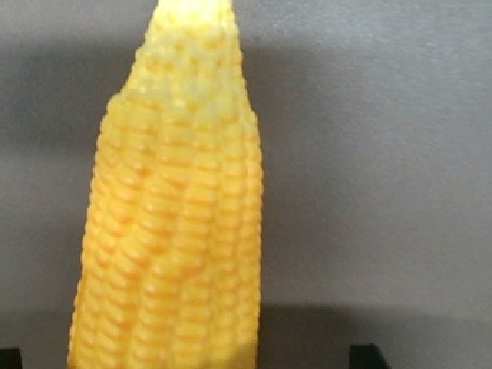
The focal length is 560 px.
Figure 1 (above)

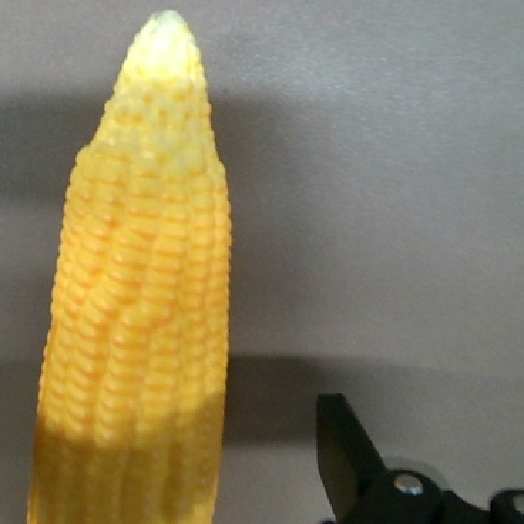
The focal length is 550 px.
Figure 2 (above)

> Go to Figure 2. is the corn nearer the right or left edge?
left
